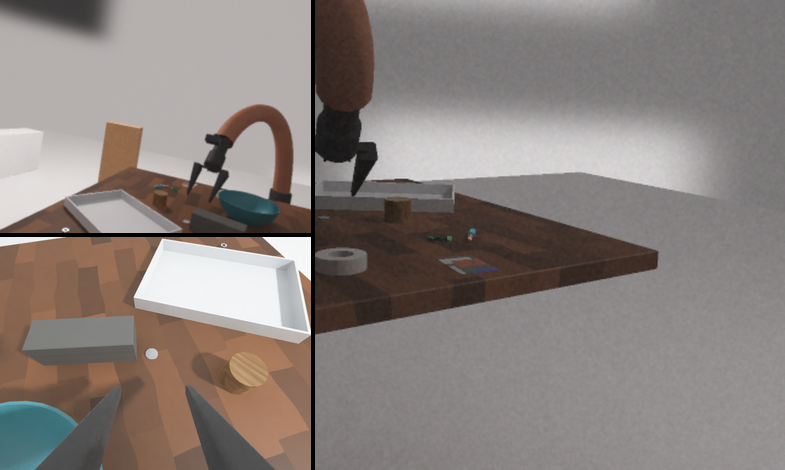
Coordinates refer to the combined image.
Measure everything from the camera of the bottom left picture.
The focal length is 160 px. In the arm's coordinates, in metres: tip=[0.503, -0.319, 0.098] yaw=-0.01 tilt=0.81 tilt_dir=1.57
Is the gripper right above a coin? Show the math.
Coin: at (151, 354)
Spot straight below the gripper: (153, 400)
Gap right in the image ~ -0.002 m
Gap up in the image ~ 0.068 m
Image right, in the arm's axes = (cos(yaw), sin(yaw)) = (cos(-0.01), sin(-0.01)) = (1.000, -0.010)
Image up, in the arm's axes = (-sin(yaw), cos(yaw)) = (0.010, 1.000)
Move = gap right * image right + gap up * image up = -0.002 * (1.000, -0.010) + 0.068 * (0.010, 1.000) = (-0.001, 0.068) m
New position = tip + move = (0.503, -0.319) + (-0.001, 0.068) = (0.502, -0.251) m
Length of the move = sqrt((-0.001)**2 + 0.068**2) = 0.068 m
Lined up (within 0.02 m)? 0.068 >= 0.02, so no
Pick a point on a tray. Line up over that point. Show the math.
Tray: at (226, 290)
Spot straight below the gripper: (153, 400)
Gap right in the image ~ 0.140 m
Gap up in the image ~ 0.203 m
Image right, in the arm's axes = (cos(yaw), sin(yaw)) = (cos(-0.01), sin(-0.01)) = (1.000, -0.010)
Image up, in the arm's axes = (-sin(yaw), cos(yaw)) = (0.010, 1.000)
Move = gap right * image right + gap up * image up = 0.140 * (1.000, -0.010) + 0.203 * (0.010, 1.000) = (0.142, 0.202) m
New position = tip + move = (0.503, -0.319) + (0.142, 0.202) = (0.645, -0.117) m
Length of the move = sqrt(0.142**2 + 0.202**2) = 0.247 m
Already lined up (within 0.02 m)? 0.247 >= 0.02, so no
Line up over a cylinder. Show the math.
Cylinder: at (243, 373)
Spot straight below the gripper: (153, 400)
Gap right in the image ~ 0.106 m
Gap up in the image ~ 0.021 m
Image right, in the arm's axes = (cos(yaw), sin(yaw)) = (cos(-0.01), sin(-0.01)) = (1.000, -0.010)
Image up, in the arm's axes = (-sin(yaw), cos(yaw)) = (0.010, 1.000)
Move = gap right * image right + gap up * image up = 0.106 * (1.000, -0.010) + 0.021 * (0.010, 1.000) = (0.106, 0.020) m
New position = tip + move = (0.503, -0.319) + (0.106, 0.020) = (0.609, -0.299) m
Length of the move = sqrt(0.106**2 + 0.020**2) = 0.108 m
Already lined up (within 0.02 m)? 0.108 >= 0.02, so no
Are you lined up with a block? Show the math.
Block: at (82, 340)
Spot straight below the gripper: (153, 400)
Gap right in the image ~ -0.088 m
Gap up in the image ~ 0.065 m
Image right, in the arm's axes = (cos(yaw), sin(yaw)) = (cos(-0.01), sin(-0.01)) = (1.000, -0.010)
Image up, in the arm's axes = (-sin(yaw), cos(yaw)) = (0.010, 1.000)
Move = gap right * image right + gap up * image up = -0.088 * (1.000, -0.010) + 0.065 * (0.010, 1.000) = (-0.087, 0.066) m
New position = tip + move = (0.503, -0.319) + (-0.087, 0.066) = (0.416, -0.253) m
Length of the move = sqrt((-0.087)**2 + 0.066**2) = 0.109 m
Lined up (within 0.02 m)? 0.109 >= 0.02, so no
